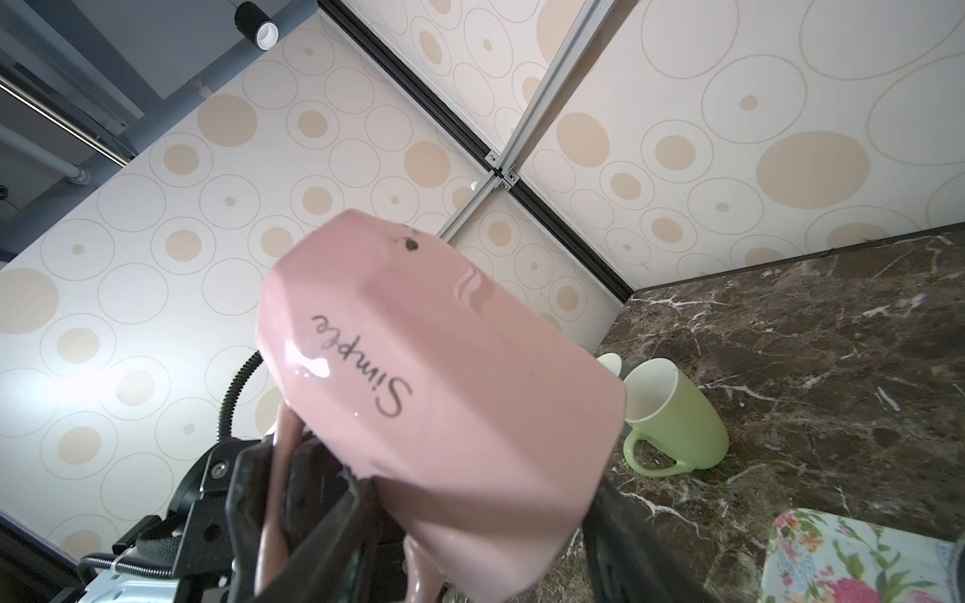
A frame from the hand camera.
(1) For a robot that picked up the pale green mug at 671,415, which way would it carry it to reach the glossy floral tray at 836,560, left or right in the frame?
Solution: right
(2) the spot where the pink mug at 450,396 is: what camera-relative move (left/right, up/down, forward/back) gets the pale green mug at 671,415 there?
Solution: left 204 millimetres, up 91 millimetres, back 267 millimetres
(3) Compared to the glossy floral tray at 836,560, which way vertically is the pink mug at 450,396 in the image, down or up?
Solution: up
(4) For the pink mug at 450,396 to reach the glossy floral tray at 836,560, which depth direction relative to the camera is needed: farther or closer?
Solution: farther
